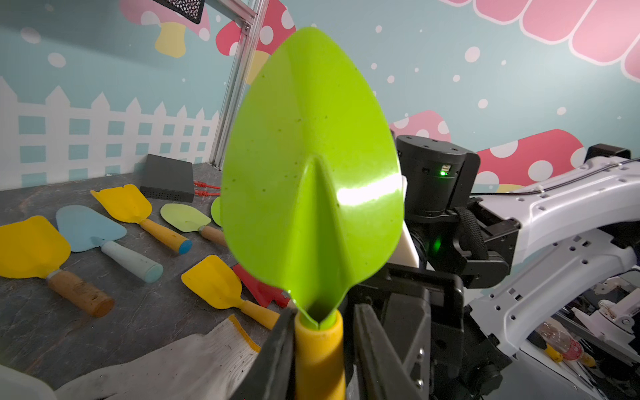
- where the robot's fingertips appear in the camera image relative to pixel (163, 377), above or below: Above.
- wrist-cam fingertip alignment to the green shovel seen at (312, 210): 0.4 cm to the left / 5.1 cm up.
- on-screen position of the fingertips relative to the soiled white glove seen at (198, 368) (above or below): Above.
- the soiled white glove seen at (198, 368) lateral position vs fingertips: 14.8 cm to the left.
